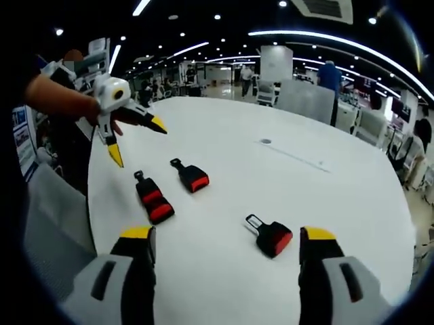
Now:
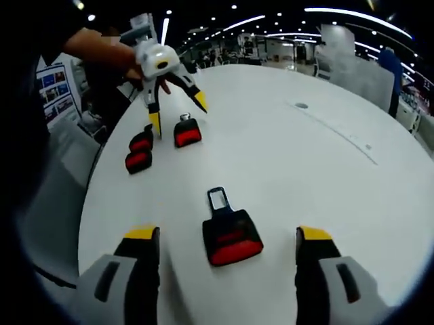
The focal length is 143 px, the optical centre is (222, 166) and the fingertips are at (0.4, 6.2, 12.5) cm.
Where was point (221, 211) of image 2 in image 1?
[262, 226]
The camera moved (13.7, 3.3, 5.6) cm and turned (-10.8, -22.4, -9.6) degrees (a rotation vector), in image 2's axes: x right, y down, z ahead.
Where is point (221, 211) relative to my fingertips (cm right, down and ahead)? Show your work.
Match in image 1: (262, 226)
Lens distortion: small
Corrected for the turn = (262, 226) rotated by (10.8, 22.4, 9.6) degrees = (317, 216)
Disparity in x = 317 − 221 = 96 px
Pixels from centre = 317 − 222 = 95 px
Depth = (focal length × move right − pixels from centre × move ahead) ÷ disparity = (143 × 13.7 − 95 × 5.6) ÷ 96 = (1959.1 − 532) ÷ 96 = 1427.1 ÷ 96 = 14.9 cm
Right of the camera ≈ -0.1 cm
Down from the camera ≈ 4.9 cm
From the fingertips = (right, down, depth) − fingertips = (-0.1, 4.9, 14.9) − (0.4, 6.2, 12.5) = (-0.5, -1.3, 2.4) cm
Between the fingers? no
